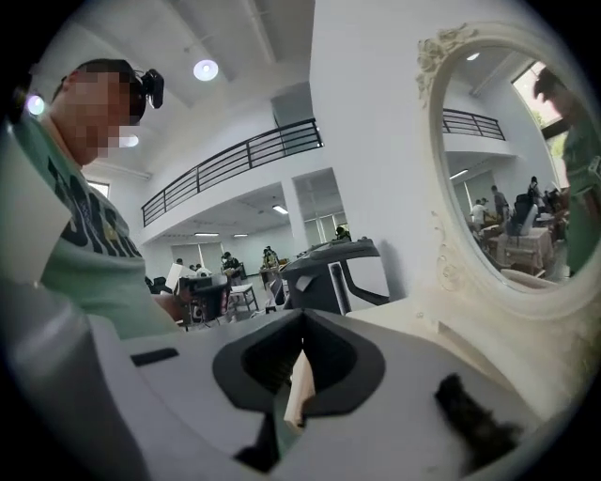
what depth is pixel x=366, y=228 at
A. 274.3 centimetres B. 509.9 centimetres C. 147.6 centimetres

C

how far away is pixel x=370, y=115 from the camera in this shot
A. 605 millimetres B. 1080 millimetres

A

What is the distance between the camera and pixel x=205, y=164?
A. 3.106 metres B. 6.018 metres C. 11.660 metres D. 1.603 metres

A

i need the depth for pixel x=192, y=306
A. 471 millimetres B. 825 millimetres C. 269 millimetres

C

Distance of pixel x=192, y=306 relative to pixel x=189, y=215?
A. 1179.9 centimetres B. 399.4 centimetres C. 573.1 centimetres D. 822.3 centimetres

B

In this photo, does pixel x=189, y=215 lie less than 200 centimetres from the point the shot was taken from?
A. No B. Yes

A

